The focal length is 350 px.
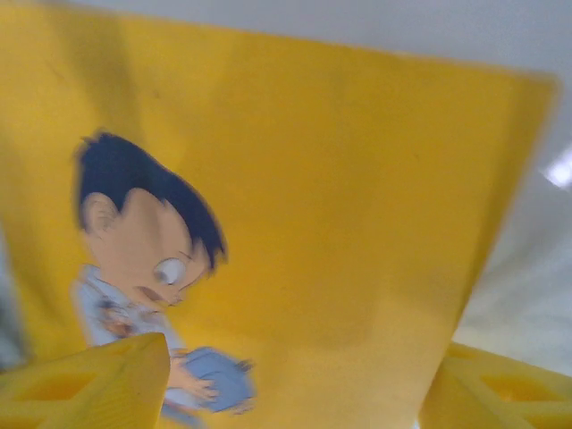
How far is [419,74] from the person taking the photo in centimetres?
7.0

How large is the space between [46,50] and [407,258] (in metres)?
0.103

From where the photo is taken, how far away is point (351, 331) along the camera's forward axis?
9.6cm

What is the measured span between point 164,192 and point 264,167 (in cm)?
2.9

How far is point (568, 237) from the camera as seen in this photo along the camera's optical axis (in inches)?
2.88

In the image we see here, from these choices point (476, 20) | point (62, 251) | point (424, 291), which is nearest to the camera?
point (476, 20)

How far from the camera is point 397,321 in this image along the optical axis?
0.091 meters

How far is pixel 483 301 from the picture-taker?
3.31 inches

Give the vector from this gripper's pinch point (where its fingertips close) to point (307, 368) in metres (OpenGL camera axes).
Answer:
(0.006, -0.009, -0.012)

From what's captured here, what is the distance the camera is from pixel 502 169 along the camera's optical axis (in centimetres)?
7.2

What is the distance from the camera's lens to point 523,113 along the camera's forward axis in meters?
0.067

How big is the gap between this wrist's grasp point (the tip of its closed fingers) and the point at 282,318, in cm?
1.0

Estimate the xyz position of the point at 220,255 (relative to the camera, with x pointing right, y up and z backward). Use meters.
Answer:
(-0.018, -0.010, -0.097)

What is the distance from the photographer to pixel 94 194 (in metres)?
0.100

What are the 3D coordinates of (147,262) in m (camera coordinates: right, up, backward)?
(-0.041, -0.013, -0.105)

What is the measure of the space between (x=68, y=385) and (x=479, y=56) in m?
0.104

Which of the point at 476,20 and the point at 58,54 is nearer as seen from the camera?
the point at 476,20

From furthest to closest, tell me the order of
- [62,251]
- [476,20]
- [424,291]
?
1. [62,251]
2. [424,291]
3. [476,20]

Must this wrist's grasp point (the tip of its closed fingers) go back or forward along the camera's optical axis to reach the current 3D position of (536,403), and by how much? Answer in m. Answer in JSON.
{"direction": "back", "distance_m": 0.034}

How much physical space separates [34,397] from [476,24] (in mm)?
107

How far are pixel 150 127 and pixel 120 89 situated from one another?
0.037 feet

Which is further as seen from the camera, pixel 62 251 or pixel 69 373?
pixel 62 251

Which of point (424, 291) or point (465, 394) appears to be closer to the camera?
point (465, 394)

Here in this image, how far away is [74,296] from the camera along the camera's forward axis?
12.2cm

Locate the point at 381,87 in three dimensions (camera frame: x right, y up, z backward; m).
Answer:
(0.020, 0.027, -0.072)

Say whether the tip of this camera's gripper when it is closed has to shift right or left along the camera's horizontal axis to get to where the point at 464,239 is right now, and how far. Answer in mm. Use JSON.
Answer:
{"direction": "right", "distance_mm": 40}

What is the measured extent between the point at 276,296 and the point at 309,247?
1.9 cm
